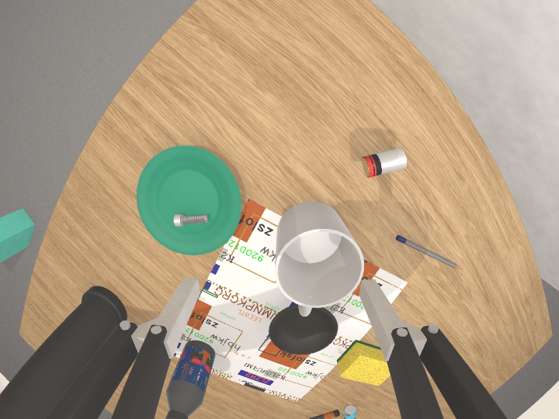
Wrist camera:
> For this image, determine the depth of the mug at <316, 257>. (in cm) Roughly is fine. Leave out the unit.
35
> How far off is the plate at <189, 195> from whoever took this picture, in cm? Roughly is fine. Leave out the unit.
33
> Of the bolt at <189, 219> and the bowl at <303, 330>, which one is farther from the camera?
bowl
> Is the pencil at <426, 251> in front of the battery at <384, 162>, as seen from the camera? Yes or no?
no
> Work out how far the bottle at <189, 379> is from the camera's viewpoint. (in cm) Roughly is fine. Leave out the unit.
32
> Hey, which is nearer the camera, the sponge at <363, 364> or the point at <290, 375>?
sponge at <363, 364>
